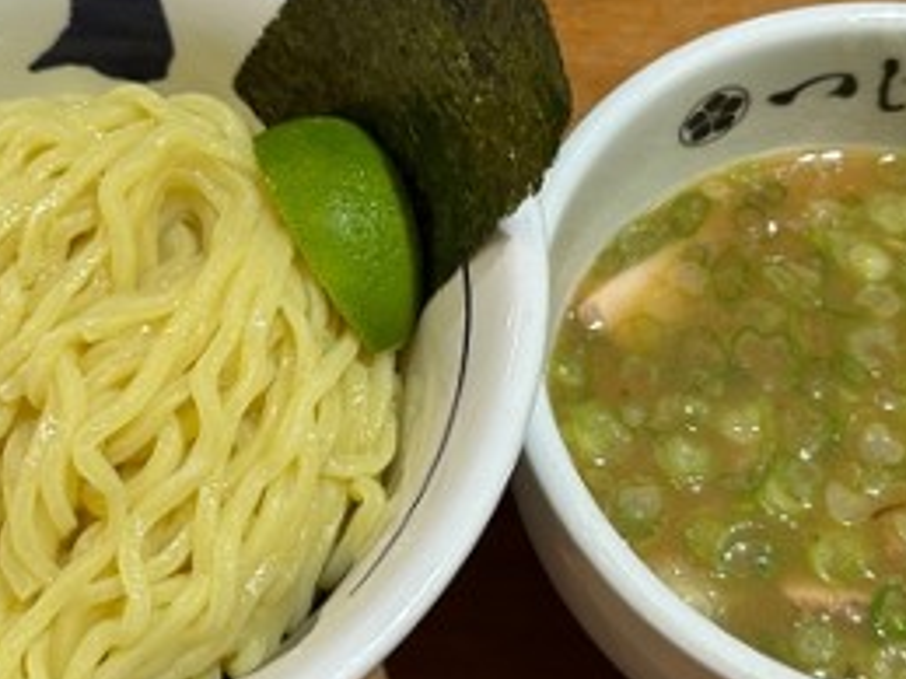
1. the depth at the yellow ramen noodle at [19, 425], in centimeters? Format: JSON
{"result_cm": 51.7}
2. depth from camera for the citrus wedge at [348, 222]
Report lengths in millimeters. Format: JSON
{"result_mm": 513}
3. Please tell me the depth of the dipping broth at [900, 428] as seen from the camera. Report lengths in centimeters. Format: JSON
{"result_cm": 52.4}
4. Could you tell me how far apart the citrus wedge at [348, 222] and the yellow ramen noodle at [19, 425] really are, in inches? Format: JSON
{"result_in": 2.9}
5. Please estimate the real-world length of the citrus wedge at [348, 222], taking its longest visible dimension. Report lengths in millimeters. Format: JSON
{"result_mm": 46}
